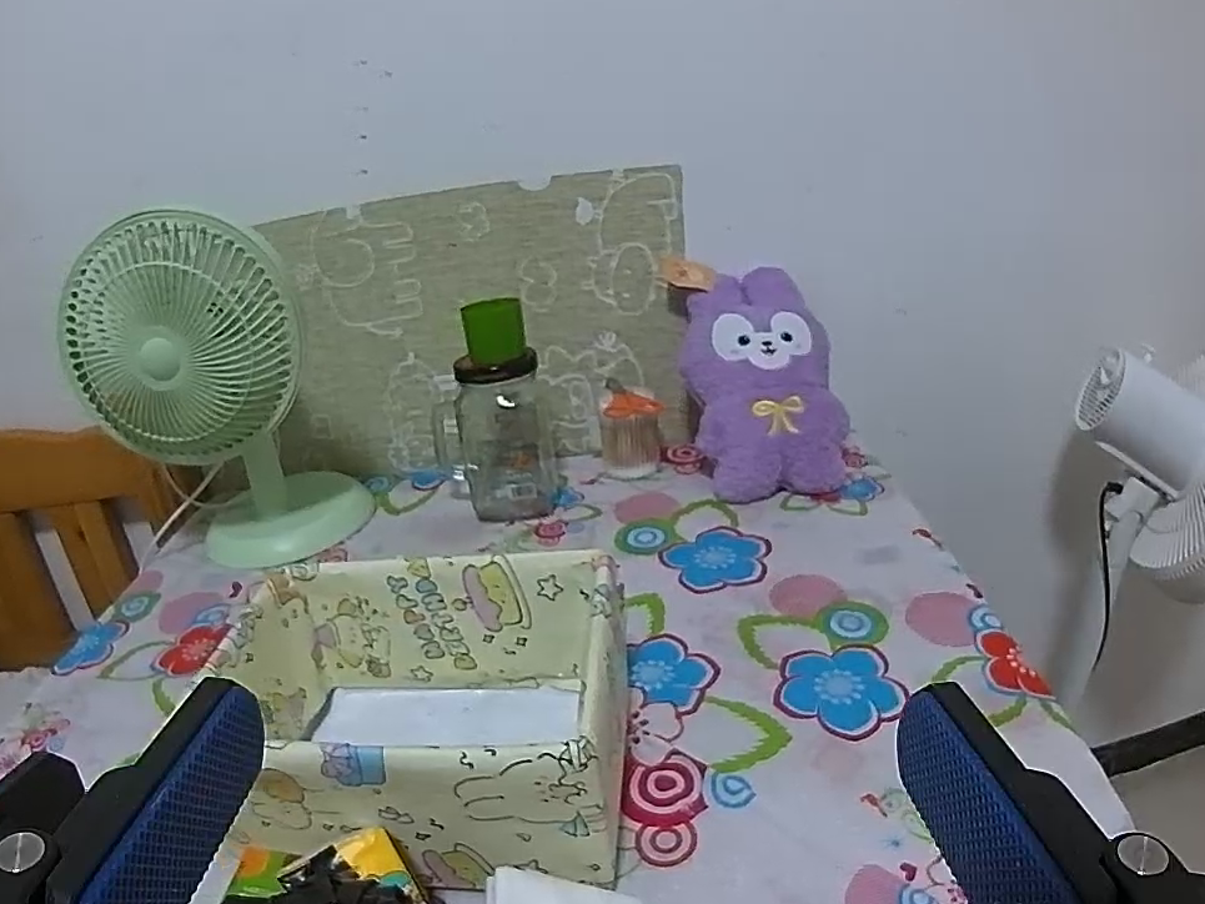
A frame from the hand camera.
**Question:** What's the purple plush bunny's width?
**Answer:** 12.0 centimetres

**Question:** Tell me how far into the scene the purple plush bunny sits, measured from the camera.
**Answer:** 65.3 centimetres

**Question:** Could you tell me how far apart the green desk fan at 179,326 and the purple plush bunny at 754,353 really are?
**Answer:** 47.4 centimetres

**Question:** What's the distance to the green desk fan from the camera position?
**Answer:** 51.8 centimetres

